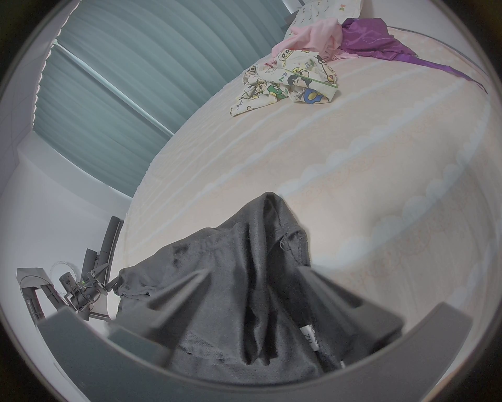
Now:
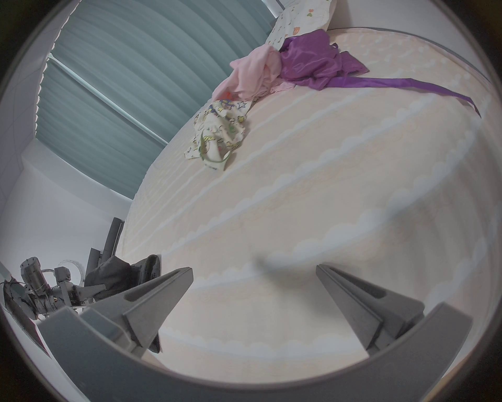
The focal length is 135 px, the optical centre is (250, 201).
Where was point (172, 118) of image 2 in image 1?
[180, 108]
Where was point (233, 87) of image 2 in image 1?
[303, 42]
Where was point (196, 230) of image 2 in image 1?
[326, 159]
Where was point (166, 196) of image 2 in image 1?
[205, 157]
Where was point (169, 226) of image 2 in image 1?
[232, 180]
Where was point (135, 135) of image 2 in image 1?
[139, 125]
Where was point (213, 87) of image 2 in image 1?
[226, 77]
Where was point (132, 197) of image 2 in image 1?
[132, 193]
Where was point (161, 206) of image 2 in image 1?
[196, 171]
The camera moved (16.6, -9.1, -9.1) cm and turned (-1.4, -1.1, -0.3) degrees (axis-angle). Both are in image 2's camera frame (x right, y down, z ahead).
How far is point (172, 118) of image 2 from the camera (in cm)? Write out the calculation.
Match in image 1: (180, 108)
Lens distortion: too large to triangulate
Depth by eye ≈ 125.4 cm
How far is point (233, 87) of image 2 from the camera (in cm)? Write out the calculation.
Match in image 1: (303, 42)
Lens distortion: too large to triangulate
Depth by eye ≈ 25.7 cm
